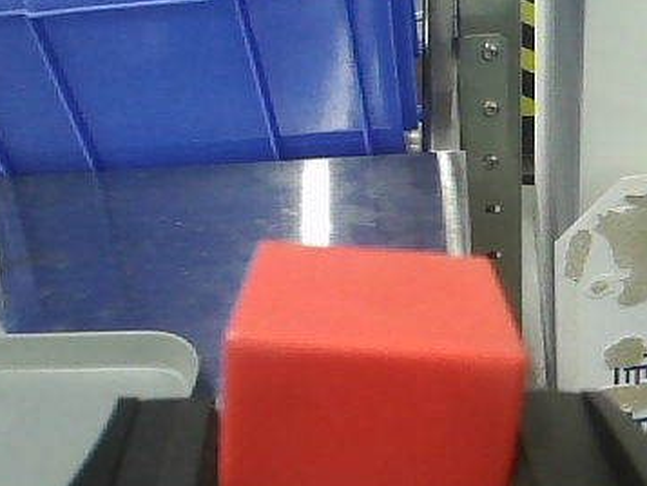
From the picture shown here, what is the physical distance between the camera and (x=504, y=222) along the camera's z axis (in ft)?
2.493

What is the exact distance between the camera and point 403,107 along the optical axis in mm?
608

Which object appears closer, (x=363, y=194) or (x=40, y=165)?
(x=363, y=194)

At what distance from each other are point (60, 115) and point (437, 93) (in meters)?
0.270

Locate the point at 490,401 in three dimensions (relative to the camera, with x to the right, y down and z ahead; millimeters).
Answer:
(18, 17, 99)

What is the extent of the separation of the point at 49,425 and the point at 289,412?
348mm

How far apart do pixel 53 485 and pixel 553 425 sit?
1.067ft

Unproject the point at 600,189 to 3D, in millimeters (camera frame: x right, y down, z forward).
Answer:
(267, -52, 855)

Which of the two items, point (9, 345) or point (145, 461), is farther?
point (9, 345)

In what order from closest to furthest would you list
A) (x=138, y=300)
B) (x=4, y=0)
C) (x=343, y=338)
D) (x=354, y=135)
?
(x=343, y=338) < (x=138, y=300) < (x=4, y=0) < (x=354, y=135)

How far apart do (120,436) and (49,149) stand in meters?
0.567

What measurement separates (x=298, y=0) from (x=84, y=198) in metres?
0.194

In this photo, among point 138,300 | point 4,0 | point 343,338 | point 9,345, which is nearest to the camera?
point 343,338

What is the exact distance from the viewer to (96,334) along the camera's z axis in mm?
441

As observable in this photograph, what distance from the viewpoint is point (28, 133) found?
631 mm

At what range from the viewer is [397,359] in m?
0.095

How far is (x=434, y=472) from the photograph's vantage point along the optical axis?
102 mm

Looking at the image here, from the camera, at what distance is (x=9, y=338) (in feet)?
1.472

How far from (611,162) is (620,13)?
0.474ft

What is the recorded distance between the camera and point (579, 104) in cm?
82.1

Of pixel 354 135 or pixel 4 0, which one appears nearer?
pixel 4 0

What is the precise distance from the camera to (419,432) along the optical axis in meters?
0.100

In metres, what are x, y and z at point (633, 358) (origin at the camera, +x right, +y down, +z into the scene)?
(0.317, 0.118, 0.915)
